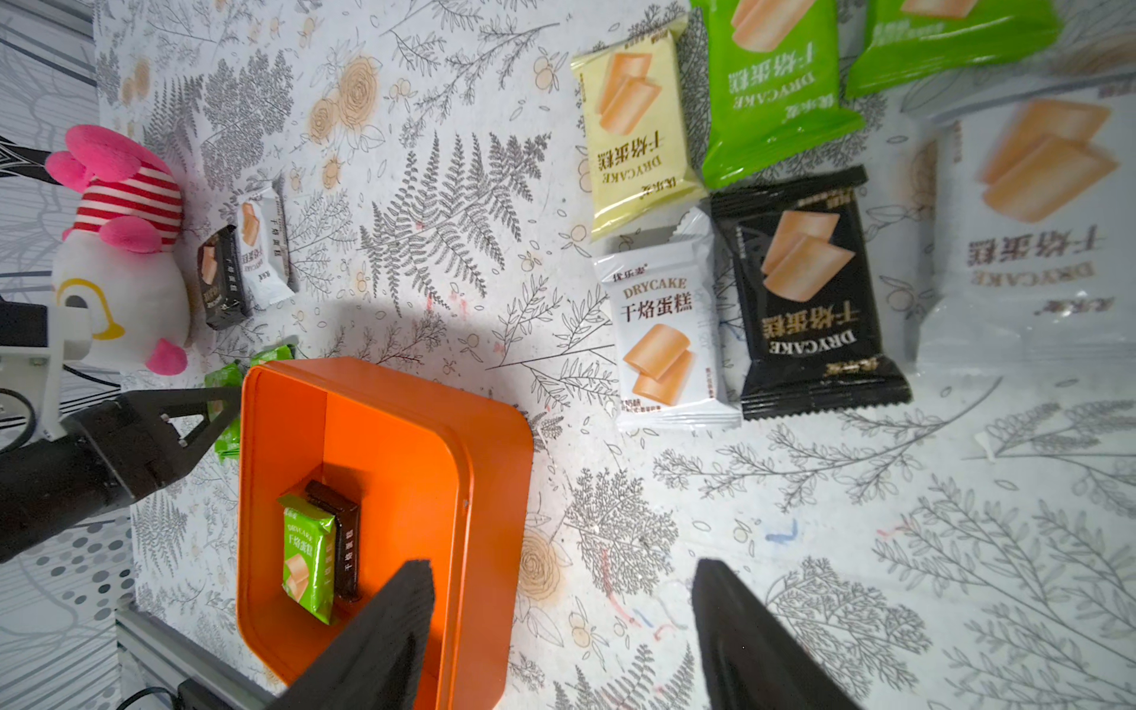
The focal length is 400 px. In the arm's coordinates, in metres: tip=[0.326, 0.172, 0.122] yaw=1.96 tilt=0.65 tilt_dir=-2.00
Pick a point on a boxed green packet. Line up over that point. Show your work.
Boxed green packet: at (307, 563)
Spot straight below the gripper: (668, 467)
Error right in the image ≈ -0.236 m
Error up in the image ≈ -0.085 m
Image right, in the arm's axes = (cos(yaw), sin(yaw)) = (cos(1.96), sin(1.96)) = (-0.379, 0.925)
Image up, in the arm's axes = (-sin(yaw), cos(yaw)) = (-0.925, -0.379)
Move = error right × image right + error up × image up = -0.236 × (-0.379, 0.925) + (-0.085) × (-0.925, -0.379) = (0.168, -0.186) m
New position = tip + move = (0.326, 0.172) + (0.168, -0.186) = (0.494, -0.014) m
Length of the move = √(0.168² + (-0.186)²) = 0.251 m
Already lined up (within 0.02 m)? 0.251 ≥ 0.02, so no
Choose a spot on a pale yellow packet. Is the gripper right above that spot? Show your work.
Pale yellow packet: at (638, 123)
Spot straight below the gripper: (668, 467)
Error right in the image ≈ -0.010 m
Error up in the image ≈ 0.145 m
Image right, in the arm's axes = (cos(yaw), sin(yaw)) = (cos(1.96), sin(1.96)) = (-0.379, 0.925)
Image up, in the arm's axes = (-sin(yaw), cos(yaw)) = (-0.925, -0.379)
Move = error right × image right + error up × image up = -0.010 × (-0.379, 0.925) + 0.145 × (-0.925, -0.379) = (-0.130, -0.064) m
New position = tip + move = (0.326, 0.172) + (-0.130, -0.064) = (0.196, 0.108) m
Length of the move = √((-0.130)² + (-0.064)²) = 0.145 m
Lined up (within 0.02 m)? 0.145 ≥ 0.02, so no
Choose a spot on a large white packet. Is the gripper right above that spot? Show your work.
Large white packet: at (1033, 246)
Spot straight below the gripper: (668, 467)
Error right in the image ≈ 0.114 m
Error up in the image ≈ 0.083 m
Image right, in the arm's axes = (cos(yaw), sin(yaw)) = (cos(1.96), sin(1.96)) = (-0.379, 0.925)
Image up, in the arm's axes = (-sin(yaw), cos(yaw)) = (-0.925, -0.379)
Move = error right × image right + error up × image up = 0.114 × (-0.379, 0.925) + 0.083 × (-0.925, -0.379) = (-0.120, 0.074) m
New position = tip + move = (0.326, 0.172) + (-0.120, 0.074) = (0.206, 0.246) m
Length of the move = √((-0.120)² + 0.074²) = 0.141 m
Lined up (within 0.02 m)? 0.141 ≥ 0.02, so no
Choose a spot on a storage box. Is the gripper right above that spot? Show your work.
Storage box: at (400, 442)
Spot straight below the gripper: (668, 467)
Error right in the image ≈ -0.181 m
Error up in the image ≈ -0.007 m (measured parallel to the ground, though from here the point appears above the landing spot)
Image right, in the arm's axes = (cos(yaw), sin(yaw)) = (cos(1.96), sin(1.96)) = (-0.379, 0.925)
Image up, in the arm's axes = (-sin(yaw), cos(yaw)) = (-0.925, -0.379)
Move = error right × image right + error up × image up = -0.181 × (-0.379, 0.925) + (-0.007) × (-0.925, -0.379) = (0.075, -0.165) m
New position = tip + move = (0.326, 0.172) + (0.075, -0.165) = (0.401, 0.007) m
Length of the move = √(0.075² + (-0.165)²) = 0.181 m
Lined up (within 0.02 m)? 0.181 ≥ 0.02, so no
